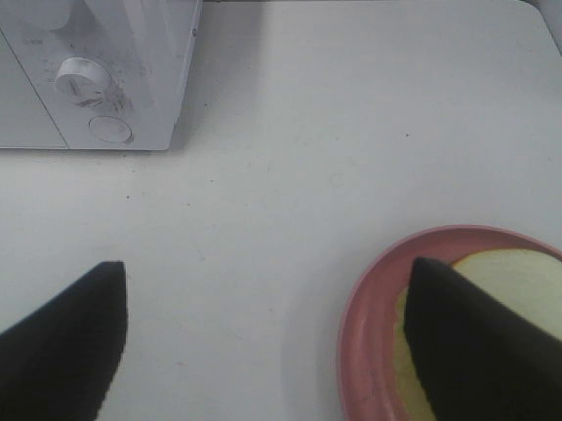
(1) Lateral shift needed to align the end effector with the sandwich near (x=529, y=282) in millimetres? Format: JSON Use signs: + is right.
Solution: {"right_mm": 178}
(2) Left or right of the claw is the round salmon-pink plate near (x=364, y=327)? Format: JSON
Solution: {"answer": "right"}
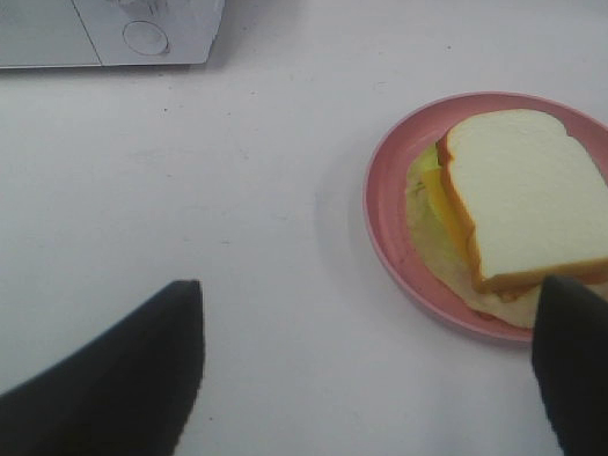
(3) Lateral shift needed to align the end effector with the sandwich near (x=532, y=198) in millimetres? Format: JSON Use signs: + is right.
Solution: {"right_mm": 109}
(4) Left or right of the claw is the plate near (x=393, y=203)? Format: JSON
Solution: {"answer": "right"}
